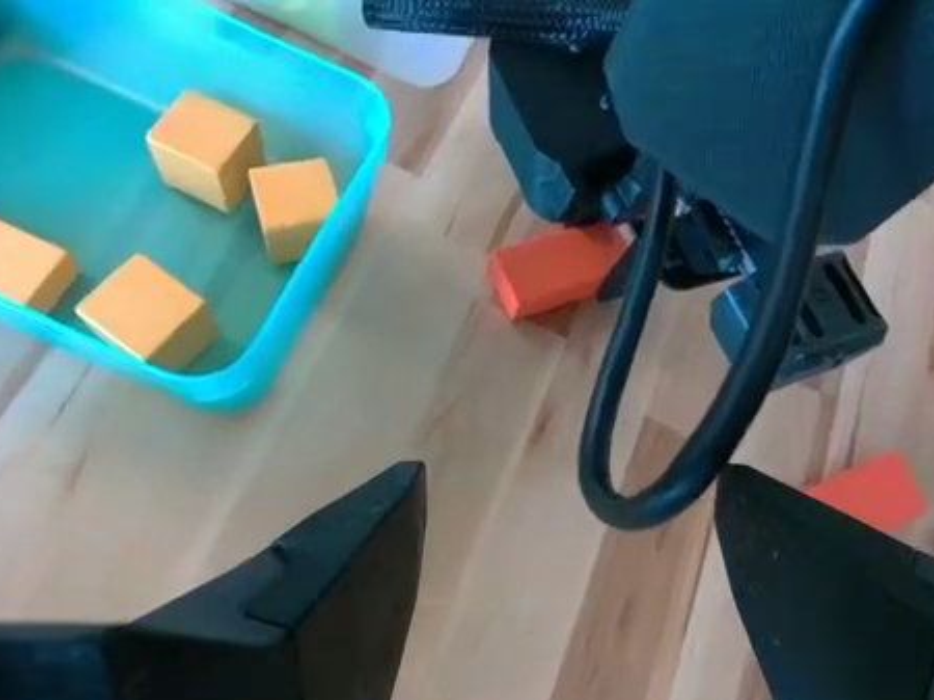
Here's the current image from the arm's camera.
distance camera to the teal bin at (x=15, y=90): 27.8 centimeters
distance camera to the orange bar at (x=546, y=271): 29.1 centimeters
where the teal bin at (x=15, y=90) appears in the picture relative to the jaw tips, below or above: above
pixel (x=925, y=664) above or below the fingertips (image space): below
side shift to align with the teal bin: 22.3 centimeters left
